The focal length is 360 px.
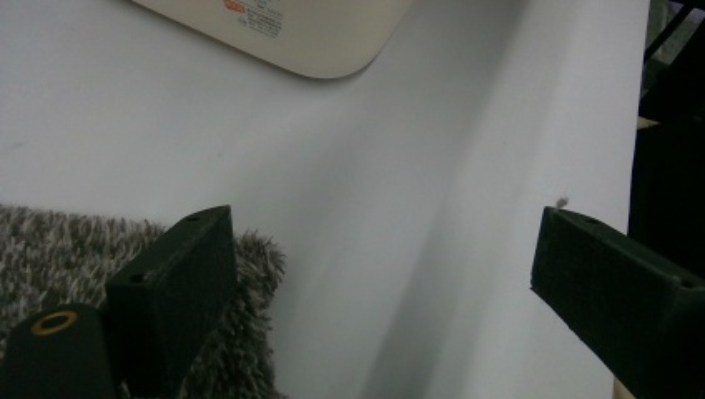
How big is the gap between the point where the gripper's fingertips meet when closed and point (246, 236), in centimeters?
5.4

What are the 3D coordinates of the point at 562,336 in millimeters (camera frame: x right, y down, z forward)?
(84, 55, 143)

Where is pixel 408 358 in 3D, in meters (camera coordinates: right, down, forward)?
(0.020, 0.058, 0.133)

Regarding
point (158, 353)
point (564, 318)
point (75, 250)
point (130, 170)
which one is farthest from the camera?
point (130, 170)

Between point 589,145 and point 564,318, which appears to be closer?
point 564,318

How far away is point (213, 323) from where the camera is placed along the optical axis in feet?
0.27

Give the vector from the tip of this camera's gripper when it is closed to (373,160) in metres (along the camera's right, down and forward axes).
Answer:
(0.000, -0.026, 0.053)

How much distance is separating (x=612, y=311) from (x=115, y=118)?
0.623ft

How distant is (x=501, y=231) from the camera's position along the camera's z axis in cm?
15.9

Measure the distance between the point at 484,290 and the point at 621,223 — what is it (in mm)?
80

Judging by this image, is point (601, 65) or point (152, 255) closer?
point (152, 255)

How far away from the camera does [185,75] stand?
0.17m

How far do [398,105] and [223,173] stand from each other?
0.297 feet

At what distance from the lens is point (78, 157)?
15.0 centimetres

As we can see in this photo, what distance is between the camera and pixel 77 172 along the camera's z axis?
14.7 cm

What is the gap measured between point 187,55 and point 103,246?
0.354 ft

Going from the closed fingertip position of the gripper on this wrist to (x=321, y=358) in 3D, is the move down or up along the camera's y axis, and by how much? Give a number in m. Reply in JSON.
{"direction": "down", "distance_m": 0.049}

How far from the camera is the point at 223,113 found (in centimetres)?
16.7

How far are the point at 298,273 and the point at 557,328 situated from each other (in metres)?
0.11

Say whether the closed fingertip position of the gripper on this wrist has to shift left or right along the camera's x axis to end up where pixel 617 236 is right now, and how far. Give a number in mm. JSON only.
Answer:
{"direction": "right", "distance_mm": 47}

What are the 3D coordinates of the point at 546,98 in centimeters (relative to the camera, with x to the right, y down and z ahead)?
(10.6, -5.6, 19.8)

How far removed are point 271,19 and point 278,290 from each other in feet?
0.35

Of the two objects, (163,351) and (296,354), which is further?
(296,354)

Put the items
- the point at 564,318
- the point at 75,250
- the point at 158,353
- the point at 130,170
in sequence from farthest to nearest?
the point at 130,170, the point at 75,250, the point at 564,318, the point at 158,353

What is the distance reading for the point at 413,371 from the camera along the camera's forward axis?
0.13 meters

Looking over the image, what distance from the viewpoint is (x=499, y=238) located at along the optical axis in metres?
0.16

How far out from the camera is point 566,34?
0.22 m
